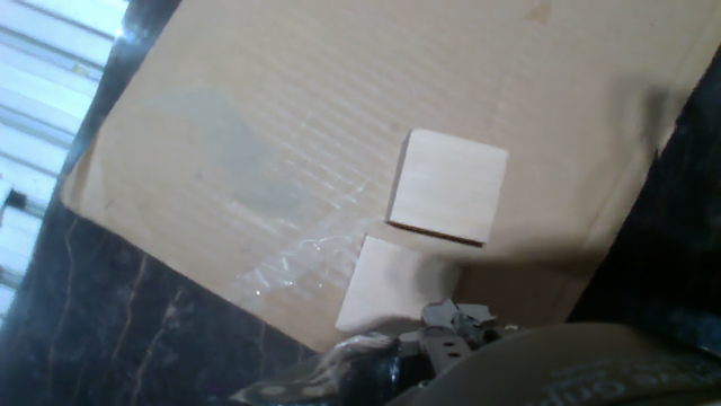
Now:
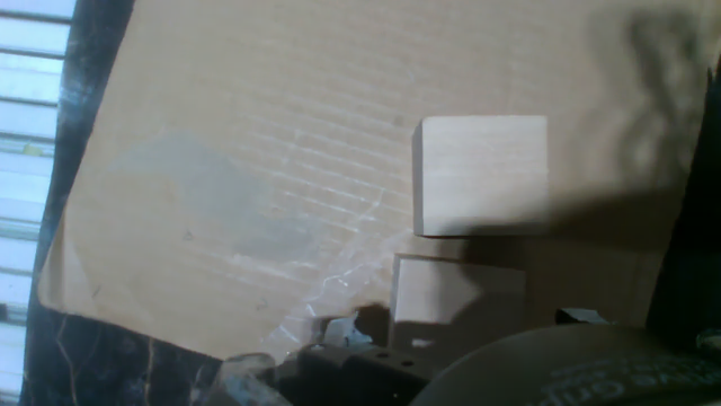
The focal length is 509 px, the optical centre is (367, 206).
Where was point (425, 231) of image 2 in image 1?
[391, 218]
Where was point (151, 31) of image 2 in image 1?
out of view
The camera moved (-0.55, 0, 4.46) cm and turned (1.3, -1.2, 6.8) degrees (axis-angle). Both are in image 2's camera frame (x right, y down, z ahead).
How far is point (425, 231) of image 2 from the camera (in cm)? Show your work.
Same point in image 1: (391, 218)
Lens distortion: small
Corrected for the turn = (391, 218) rotated by (-1.3, 1.2, -6.8) degrees = (404, 226)
Shift in x = 404 - 425 = -21 px
Pixels from centre = 404 - 367 = 37 px
Depth = (focal length · move right - pixels from centre · move ahead) / shift = (509 · (-0.55) - 37 · 4.46) / (-21) = (-279.95 - 165.02) / (-21) = -444.97 / (-21) = 21.2 cm
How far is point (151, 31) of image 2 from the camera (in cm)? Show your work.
Same point in image 1: out of view, so can't triangulate
Depth by eye ≈ 26.5 cm
